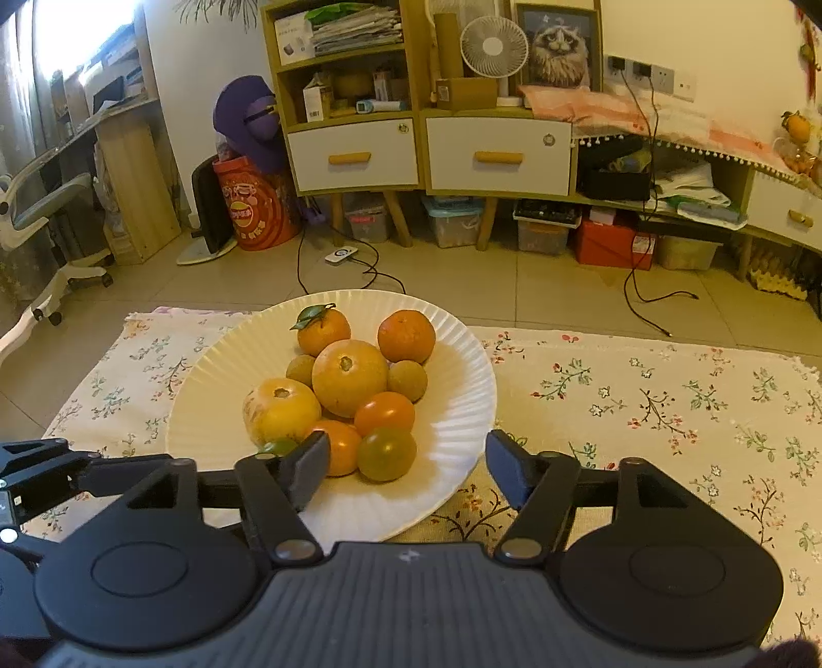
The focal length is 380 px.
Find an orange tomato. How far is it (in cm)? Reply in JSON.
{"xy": [389, 409], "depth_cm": 21.4}
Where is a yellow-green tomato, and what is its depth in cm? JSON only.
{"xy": [386, 453], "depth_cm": 18.8}
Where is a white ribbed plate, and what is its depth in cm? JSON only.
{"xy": [458, 407], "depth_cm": 21.9}
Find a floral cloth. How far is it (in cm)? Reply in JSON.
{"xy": [732, 423], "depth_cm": 20.3}
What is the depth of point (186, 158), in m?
1.305
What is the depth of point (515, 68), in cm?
76.7
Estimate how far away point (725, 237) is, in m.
0.767
